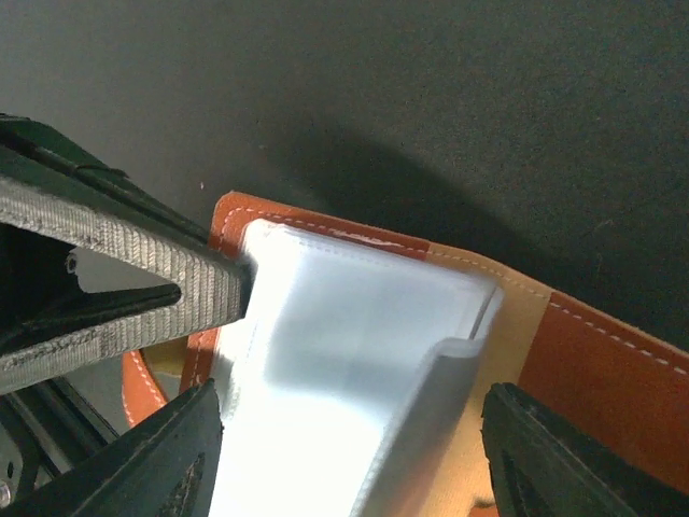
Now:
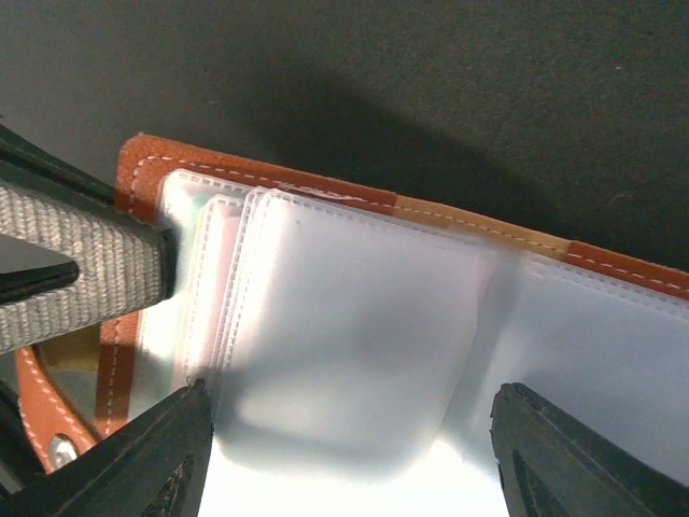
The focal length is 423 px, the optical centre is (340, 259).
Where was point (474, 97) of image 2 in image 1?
[480, 142]
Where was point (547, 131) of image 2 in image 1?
[541, 170]
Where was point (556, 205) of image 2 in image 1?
[550, 231]
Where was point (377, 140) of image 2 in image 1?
[400, 178]
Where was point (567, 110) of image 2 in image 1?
[558, 152]
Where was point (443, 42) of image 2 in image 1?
[453, 98]
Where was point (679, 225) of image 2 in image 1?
[656, 248]
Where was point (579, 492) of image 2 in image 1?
on the gripper
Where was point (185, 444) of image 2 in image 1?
on the gripper
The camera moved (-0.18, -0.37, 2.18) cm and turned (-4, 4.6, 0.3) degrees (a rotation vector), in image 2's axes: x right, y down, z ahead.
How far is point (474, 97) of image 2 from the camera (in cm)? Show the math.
In image 1: (480, 142)
Lens distortion: small
Corrected for the turn = (480, 142) rotated by (4, -4.6, -0.3) degrees = (445, 112)
Parallax in x = 445 - 474 = -29 px
Pixels from centre = 445 - 340 = 105 px
Depth = (focal length * move right - pixels from centre * move ahead) / parallax = (423 * (-0.18) - 105 * 2.18) / (-29) = (-76.14 - 228.9) / (-29) = -305.04 / (-29) = 10.5 cm
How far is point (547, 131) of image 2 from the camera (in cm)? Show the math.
In image 1: (541, 170)
Lens distortion: small
Corrected for the turn = (541, 170) rotated by (4, -4.6, -0.3) degrees = (503, 141)
Parallax in x = 503 - 547 = -44 px
Pixels from centre = 503 - 340 = 163 px
Depth = (focal length * move right - pixels from centre * move ahead) / parallax = (423 * (-0.18) - 163 * 2.18) / (-44) = (-76.14 - 355.34) / (-44) = -431.48 / (-44) = 9.8 cm
